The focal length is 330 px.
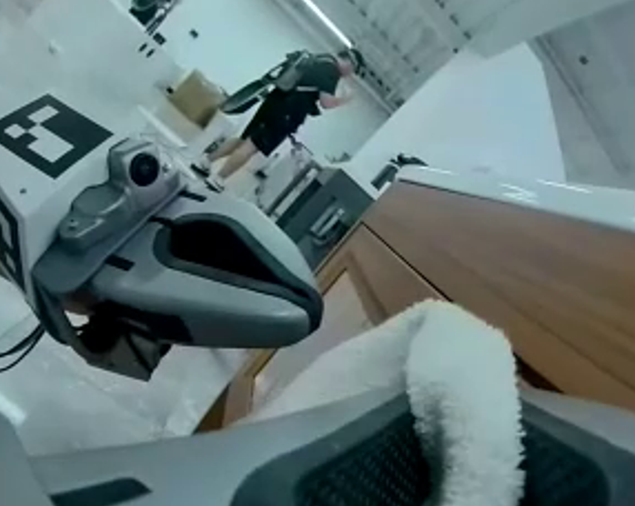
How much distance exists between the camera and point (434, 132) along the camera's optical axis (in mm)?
3290

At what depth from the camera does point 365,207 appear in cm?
121.8

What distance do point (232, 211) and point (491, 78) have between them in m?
4.24

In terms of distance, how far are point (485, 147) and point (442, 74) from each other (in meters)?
1.22

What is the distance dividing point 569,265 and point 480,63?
3856mm

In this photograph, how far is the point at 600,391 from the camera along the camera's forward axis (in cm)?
8.1

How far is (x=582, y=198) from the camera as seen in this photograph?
0.450 feet

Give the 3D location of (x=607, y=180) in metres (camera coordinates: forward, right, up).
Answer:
(6.314, 7.350, 1.813)

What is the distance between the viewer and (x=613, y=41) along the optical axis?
351.0cm

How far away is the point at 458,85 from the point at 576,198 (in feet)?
12.05

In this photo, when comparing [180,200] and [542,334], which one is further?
[180,200]

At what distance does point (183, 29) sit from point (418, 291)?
7.30 m

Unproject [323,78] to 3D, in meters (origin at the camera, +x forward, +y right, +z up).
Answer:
(3.045, -0.032, 1.640)

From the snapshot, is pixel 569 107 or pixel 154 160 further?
pixel 569 107

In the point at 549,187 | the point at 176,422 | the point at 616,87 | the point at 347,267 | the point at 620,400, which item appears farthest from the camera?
the point at 616,87

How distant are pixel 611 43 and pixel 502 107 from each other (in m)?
3.19

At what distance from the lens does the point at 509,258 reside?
0.532 feet

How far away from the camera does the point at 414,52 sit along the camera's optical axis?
436.5 cm

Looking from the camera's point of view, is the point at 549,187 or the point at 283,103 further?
the point at 283,103

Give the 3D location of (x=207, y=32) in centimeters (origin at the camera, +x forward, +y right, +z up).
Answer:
(574.9, -229.1, 388.1)

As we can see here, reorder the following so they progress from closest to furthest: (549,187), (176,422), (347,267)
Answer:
(549,187), (347,267), (176,422)

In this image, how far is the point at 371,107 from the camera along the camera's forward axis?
19.909 ft

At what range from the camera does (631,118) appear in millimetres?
4494
